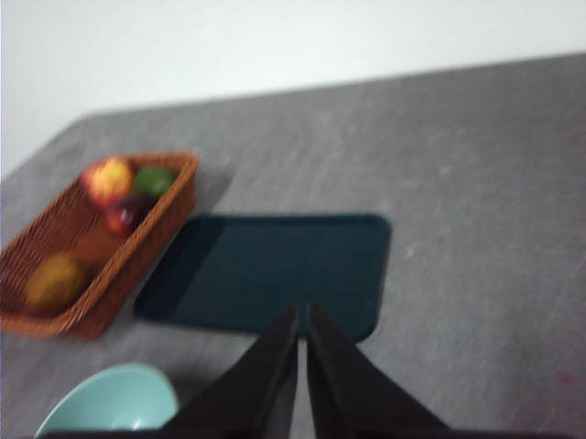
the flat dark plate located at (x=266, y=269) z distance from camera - 45.2 centimeters
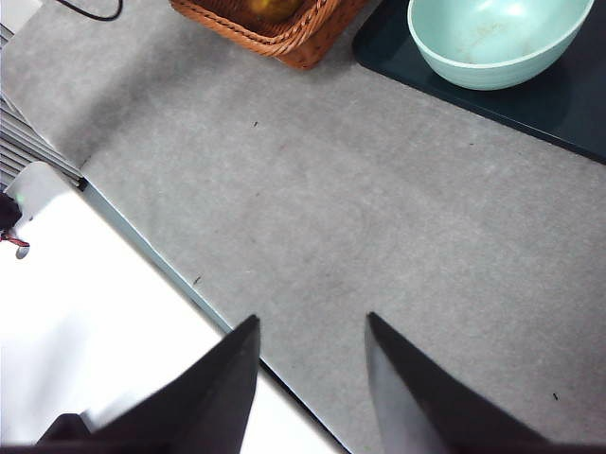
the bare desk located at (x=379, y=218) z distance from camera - 33.0 centimeters
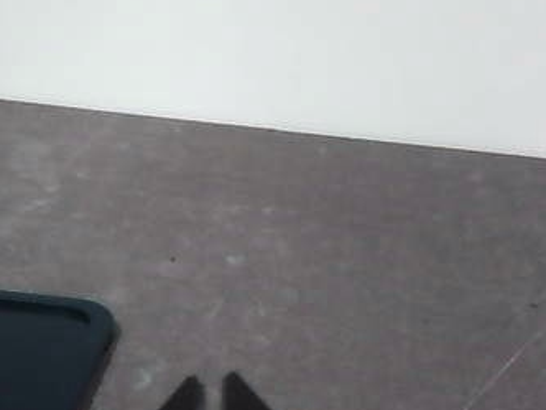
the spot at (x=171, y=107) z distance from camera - 72.6 centimeters
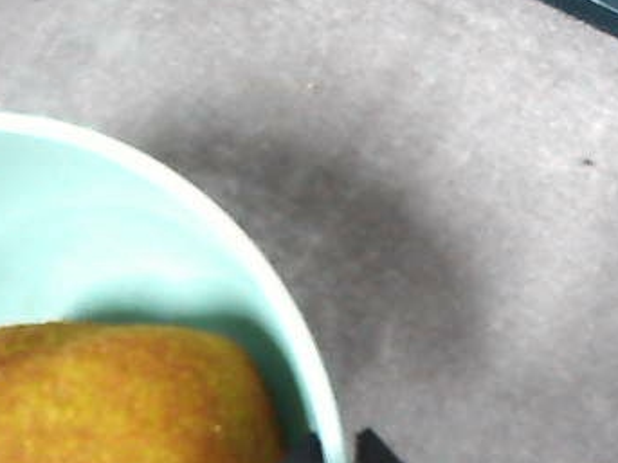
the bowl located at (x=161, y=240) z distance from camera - 15.6 centimeters
